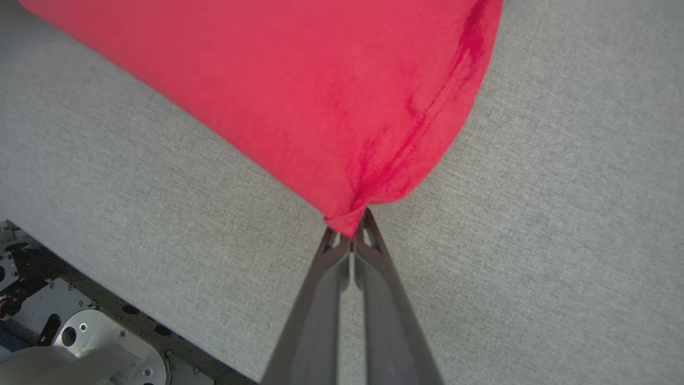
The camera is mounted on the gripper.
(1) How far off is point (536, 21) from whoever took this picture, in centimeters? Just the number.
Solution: 15.9
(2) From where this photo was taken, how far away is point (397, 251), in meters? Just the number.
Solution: 0.141
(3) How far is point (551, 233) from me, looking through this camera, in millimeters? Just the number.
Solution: 141
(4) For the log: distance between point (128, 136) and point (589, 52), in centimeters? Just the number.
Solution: 28.5
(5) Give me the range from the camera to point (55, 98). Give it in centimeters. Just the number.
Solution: 15.7
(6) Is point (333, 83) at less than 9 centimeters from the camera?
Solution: No.
